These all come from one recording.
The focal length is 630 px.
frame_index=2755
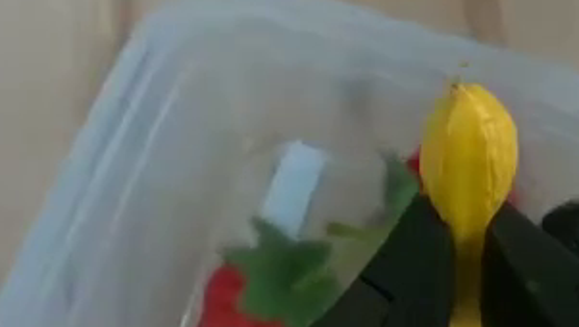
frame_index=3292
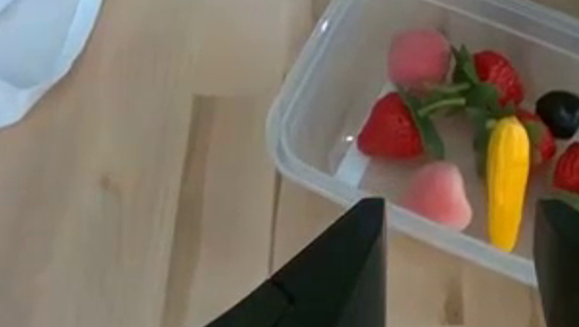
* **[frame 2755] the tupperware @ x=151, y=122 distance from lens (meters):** 0.143
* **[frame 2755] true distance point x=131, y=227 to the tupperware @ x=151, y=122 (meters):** 0.023
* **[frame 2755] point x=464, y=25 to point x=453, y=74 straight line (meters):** 0.063
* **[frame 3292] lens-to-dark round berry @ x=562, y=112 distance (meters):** 0.284
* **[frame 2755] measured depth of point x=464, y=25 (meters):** 0.194
